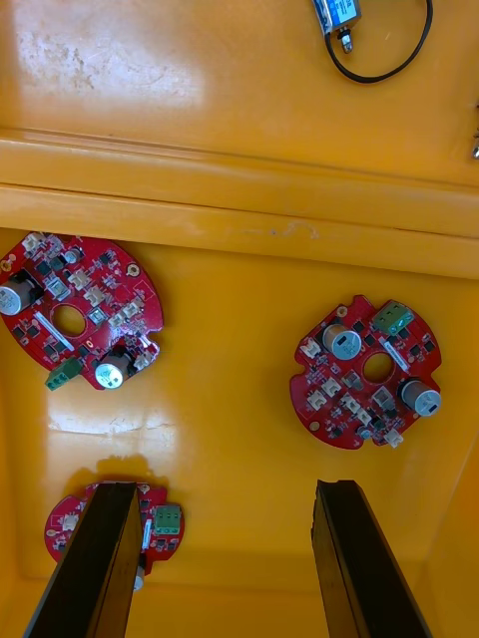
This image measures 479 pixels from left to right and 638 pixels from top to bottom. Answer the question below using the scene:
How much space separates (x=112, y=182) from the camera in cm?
13.5

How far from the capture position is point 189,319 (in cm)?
22.0

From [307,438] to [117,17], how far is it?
0.808 feet

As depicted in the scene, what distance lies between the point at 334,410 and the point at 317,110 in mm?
160

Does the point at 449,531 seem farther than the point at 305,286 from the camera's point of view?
Yes

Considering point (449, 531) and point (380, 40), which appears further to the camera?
point (449, 531)

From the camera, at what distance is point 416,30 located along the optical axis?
0.176 meters

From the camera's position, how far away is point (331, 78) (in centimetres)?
18.2

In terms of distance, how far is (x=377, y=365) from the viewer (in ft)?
0.750

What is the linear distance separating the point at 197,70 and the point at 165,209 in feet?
0.284

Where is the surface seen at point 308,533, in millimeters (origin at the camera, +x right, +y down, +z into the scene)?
(56, 161, 278)

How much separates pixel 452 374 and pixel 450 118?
0.144 meters

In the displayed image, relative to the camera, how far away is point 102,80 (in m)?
0.181

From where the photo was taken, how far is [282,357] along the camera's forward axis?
229 mm

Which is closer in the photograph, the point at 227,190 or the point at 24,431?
the point at 227,190

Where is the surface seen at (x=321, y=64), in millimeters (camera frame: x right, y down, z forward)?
(42, -114, 180)

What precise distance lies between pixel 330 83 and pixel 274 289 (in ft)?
0.339

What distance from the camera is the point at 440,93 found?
0.184 metres

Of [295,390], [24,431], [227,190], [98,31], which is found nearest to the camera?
[227,190]

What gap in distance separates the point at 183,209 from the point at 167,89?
82 millimetres

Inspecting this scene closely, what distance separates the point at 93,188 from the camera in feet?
0.445

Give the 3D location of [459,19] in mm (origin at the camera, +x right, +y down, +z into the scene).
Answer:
(103, -131, 175)

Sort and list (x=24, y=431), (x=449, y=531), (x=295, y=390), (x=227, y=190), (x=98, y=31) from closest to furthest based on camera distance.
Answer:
(x=227, y=190)
(x=98, y=31)
(x=295, y=390)
(x=24, y=431)
(x=449, y=531)
